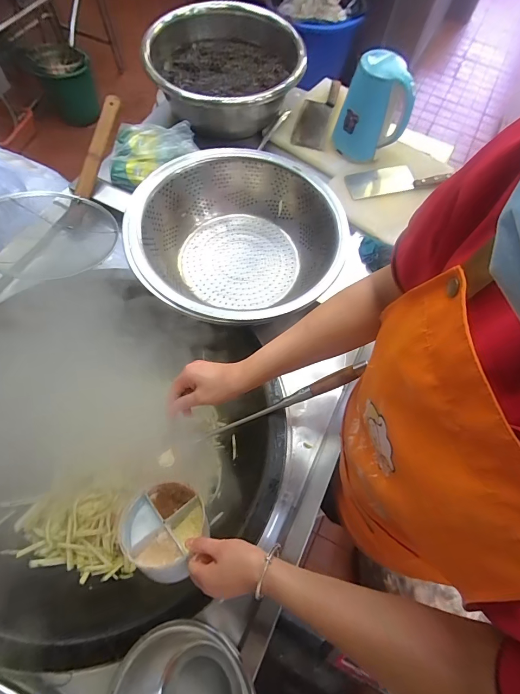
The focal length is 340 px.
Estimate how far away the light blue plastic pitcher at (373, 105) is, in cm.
96.3
